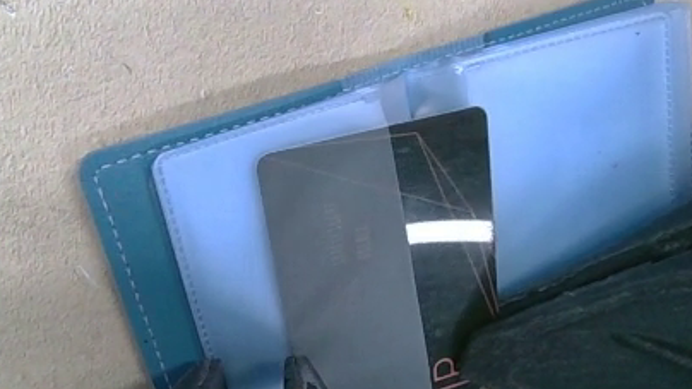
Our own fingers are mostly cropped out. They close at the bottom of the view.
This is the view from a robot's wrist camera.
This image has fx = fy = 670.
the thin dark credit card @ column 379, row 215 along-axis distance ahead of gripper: 2.6cm
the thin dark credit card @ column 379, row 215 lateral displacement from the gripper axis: 2.9cm right
